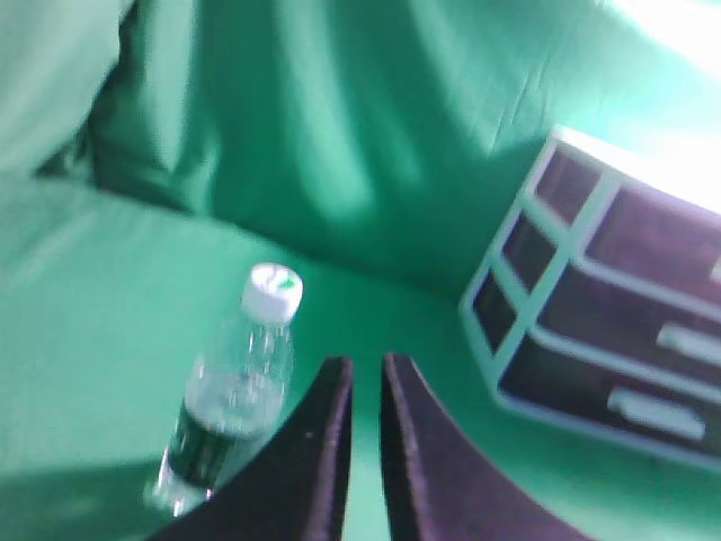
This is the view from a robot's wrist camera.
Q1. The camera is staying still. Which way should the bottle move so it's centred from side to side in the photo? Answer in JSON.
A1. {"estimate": "right"}

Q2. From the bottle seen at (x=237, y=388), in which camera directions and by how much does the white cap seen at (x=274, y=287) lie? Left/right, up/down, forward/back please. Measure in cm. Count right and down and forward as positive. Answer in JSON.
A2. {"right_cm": 2.5, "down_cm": -6.1, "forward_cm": -2.2}

